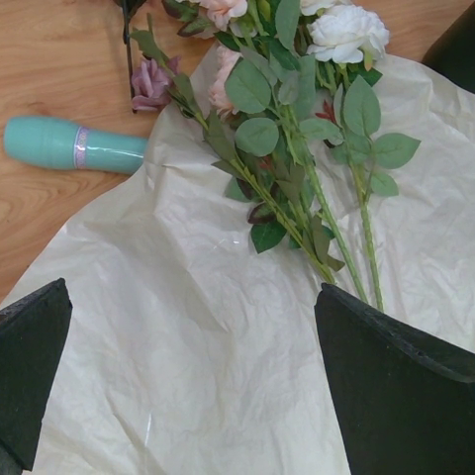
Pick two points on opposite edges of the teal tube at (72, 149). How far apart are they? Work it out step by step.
Actual size ~ 3.9 cm
Edges: (68, 170), (78, 124)
Size in pixels = sqrt((78 - 68)**2 + (170 - 124)**2) = 47 px
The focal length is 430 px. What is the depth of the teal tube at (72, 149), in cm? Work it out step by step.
Depth = focal length * actual size / size in pixels = 430 * 3.9 / 47 = 35.7 cm
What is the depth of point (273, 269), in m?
0.373
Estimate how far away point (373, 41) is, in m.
0.371
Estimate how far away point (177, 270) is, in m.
0.352
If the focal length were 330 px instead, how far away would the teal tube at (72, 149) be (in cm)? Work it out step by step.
Depth = focal length * actual size / size in pixels = 330 * 3.9 / 47 = 27.4 cm
